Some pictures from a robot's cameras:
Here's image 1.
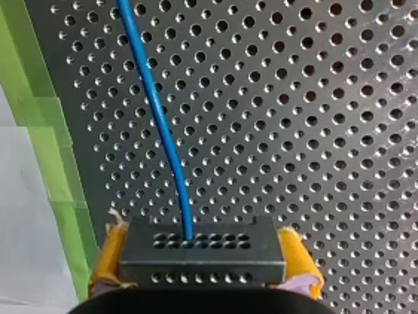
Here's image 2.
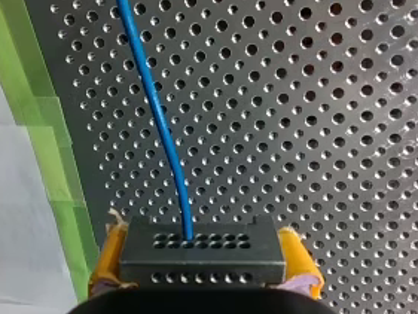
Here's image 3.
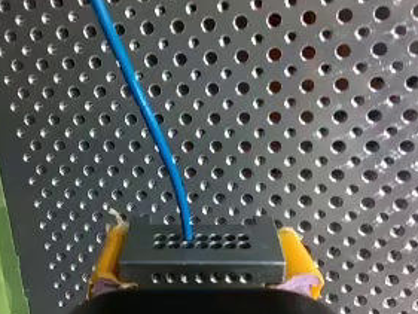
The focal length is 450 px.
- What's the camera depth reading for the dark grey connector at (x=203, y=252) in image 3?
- 119 millimetres
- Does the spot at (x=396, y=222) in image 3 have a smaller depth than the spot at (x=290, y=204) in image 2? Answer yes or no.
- Yes
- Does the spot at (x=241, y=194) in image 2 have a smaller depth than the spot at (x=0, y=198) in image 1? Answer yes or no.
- Yes
